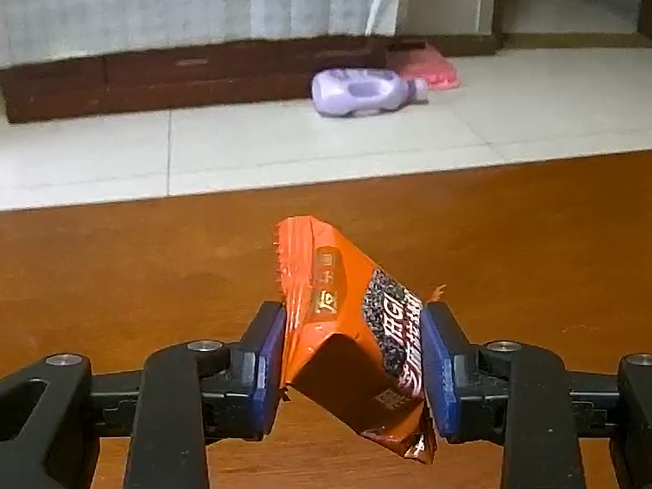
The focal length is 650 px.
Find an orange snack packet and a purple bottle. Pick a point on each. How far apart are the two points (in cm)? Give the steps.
Orange snack packet: pixel (350, 354), depth ≈ 13.0 cm
Purple bottle: pixel (341, 92), depth ≈ 184.6 cm
Gap across the image ≈ 24.2 cm
Depth gap = 184.6 - 13.0 = 171.6 cm
Distance = sqrt(gap across the image^2 + depth gap^2) = sqrt(24.2^2 + 171.6^2) = 173.3 cm
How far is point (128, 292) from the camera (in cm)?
38.4
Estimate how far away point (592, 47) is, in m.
2.65
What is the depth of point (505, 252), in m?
0.43
